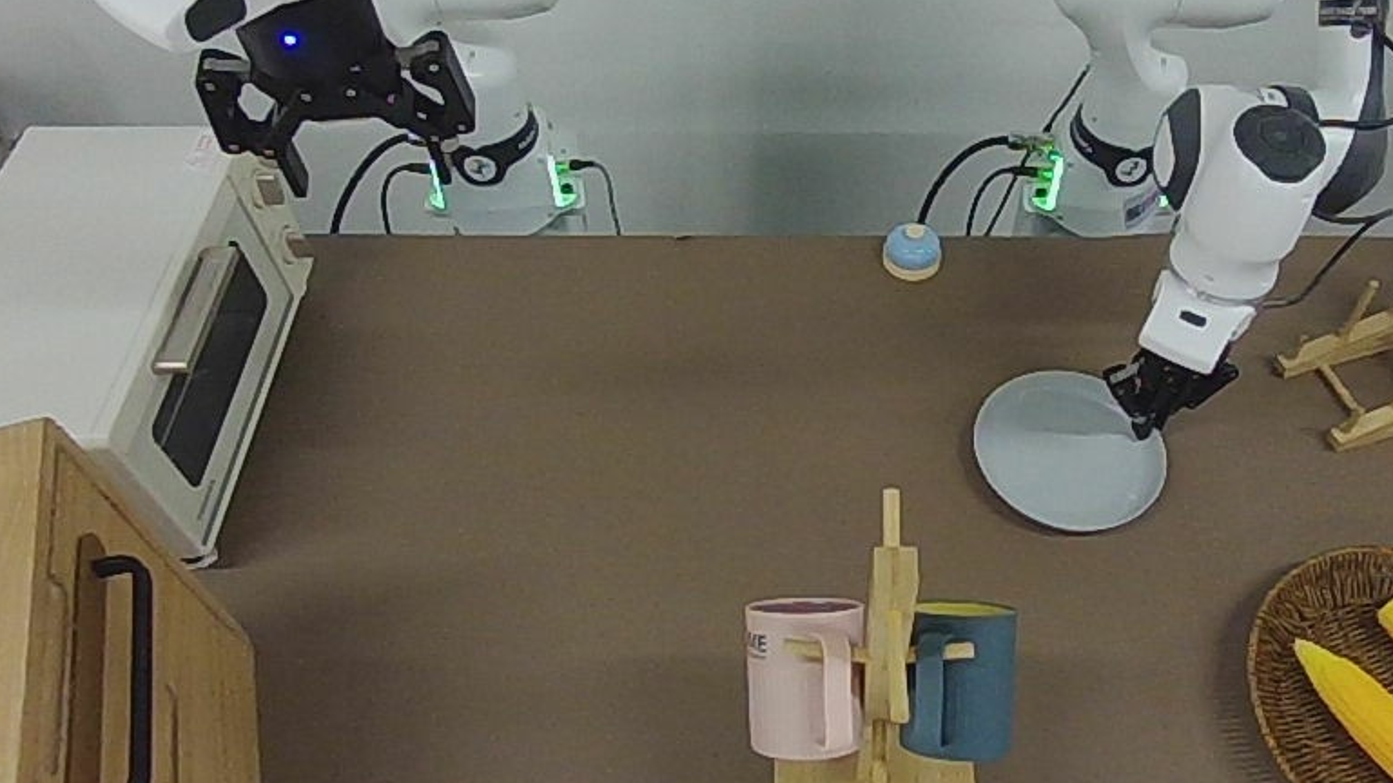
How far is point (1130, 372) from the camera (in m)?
1.008
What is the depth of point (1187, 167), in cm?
87.7
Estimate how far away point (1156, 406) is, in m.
1.033
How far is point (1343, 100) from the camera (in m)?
0.889
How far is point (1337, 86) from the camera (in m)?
0.896
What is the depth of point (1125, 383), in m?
1.010
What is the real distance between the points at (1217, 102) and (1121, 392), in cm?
26.3
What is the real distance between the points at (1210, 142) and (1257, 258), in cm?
9.7
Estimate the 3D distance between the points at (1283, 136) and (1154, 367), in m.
0.243
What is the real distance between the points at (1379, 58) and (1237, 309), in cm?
22.5
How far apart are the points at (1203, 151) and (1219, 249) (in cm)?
7.9
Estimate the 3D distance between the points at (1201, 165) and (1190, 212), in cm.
3.6
